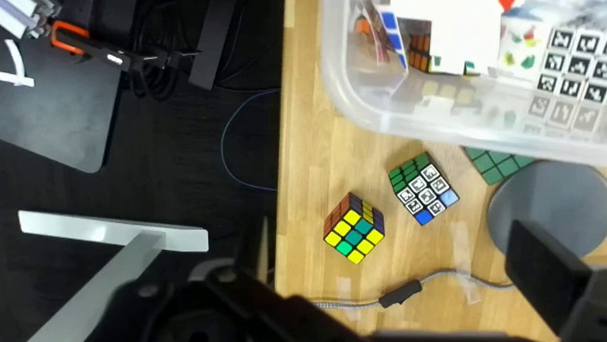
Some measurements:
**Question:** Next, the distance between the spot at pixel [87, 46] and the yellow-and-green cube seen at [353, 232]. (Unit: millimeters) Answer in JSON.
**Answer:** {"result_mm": 366}

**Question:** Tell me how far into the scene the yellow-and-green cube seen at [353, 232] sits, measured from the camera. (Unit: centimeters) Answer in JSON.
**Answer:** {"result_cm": 52}

